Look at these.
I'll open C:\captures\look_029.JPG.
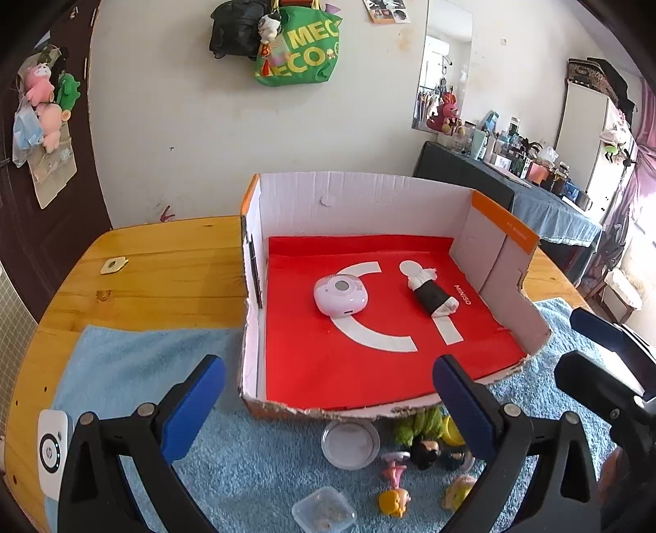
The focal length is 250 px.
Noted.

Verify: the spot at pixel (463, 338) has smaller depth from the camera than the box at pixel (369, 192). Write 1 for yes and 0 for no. 1
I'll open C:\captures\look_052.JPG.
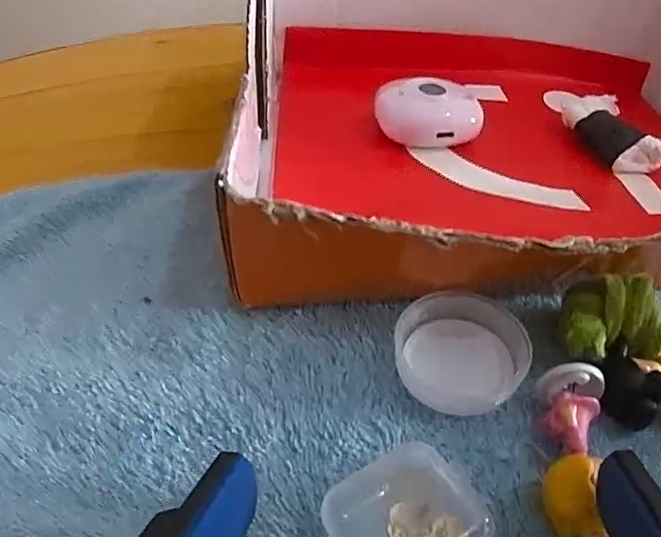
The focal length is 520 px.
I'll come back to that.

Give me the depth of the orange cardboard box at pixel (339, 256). The camera is 0.146 m from the orange cardboard box at pixel (339, 256).
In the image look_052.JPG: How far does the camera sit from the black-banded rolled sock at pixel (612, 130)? The depth is 0.239 m.
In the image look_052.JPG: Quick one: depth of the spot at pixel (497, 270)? That's 0.148 m.
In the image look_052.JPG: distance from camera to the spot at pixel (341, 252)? Its depth is about 0.144 m.
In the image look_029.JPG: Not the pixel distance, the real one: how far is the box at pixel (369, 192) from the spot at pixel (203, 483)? Approximately 0.325 m.
